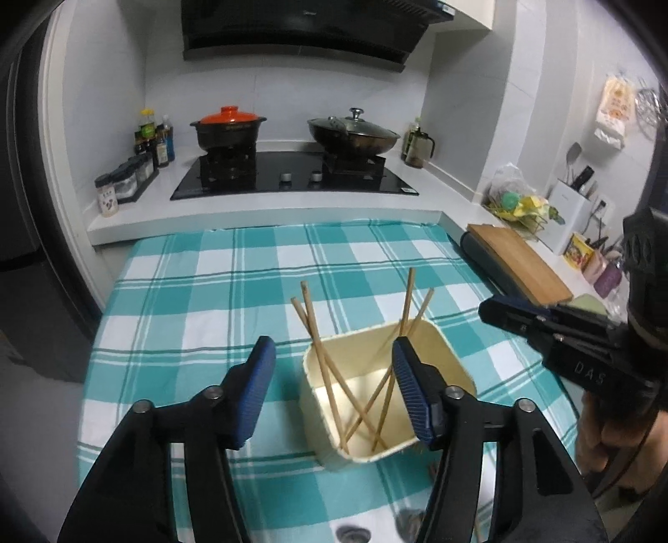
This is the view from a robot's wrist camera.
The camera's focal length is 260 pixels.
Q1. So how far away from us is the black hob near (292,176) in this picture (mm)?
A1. 754

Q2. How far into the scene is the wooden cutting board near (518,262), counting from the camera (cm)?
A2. 52.3

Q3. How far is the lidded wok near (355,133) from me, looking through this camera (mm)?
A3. 676

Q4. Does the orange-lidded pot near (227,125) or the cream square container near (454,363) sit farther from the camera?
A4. orange-lidded pot

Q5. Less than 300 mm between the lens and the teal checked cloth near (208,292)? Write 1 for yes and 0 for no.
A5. 0

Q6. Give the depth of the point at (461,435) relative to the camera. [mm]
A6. 61

